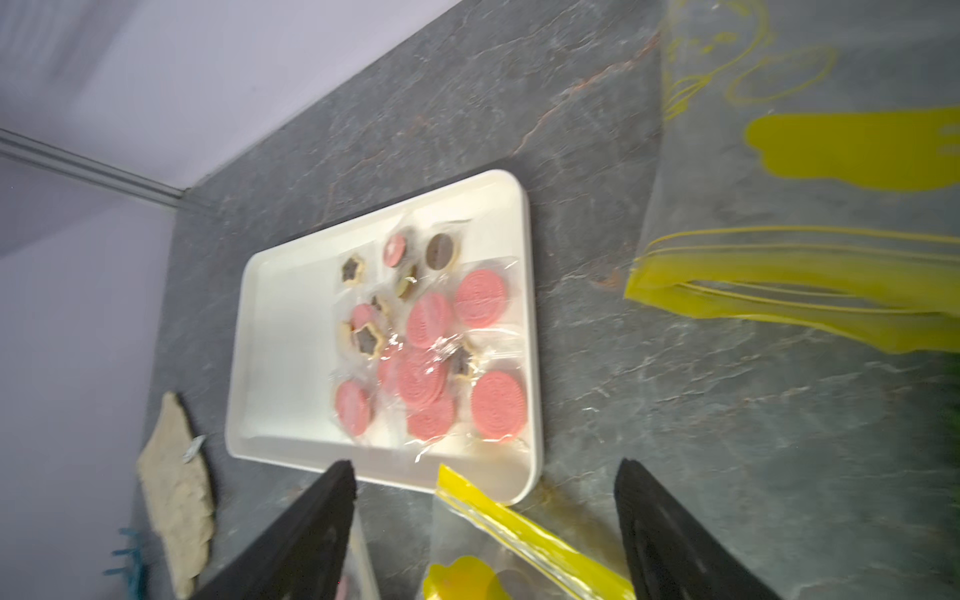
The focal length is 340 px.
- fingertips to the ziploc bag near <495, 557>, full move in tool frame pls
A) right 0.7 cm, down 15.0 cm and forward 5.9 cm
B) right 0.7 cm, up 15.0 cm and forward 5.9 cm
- A
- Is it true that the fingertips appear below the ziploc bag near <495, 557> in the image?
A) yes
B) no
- B
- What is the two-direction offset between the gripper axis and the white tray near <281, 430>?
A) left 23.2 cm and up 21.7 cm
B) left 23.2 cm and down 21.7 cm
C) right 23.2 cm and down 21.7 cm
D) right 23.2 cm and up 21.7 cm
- B
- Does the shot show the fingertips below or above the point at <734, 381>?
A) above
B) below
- B
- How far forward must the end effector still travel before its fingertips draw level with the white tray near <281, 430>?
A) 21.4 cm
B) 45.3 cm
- A
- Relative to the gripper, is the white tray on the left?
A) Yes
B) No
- A
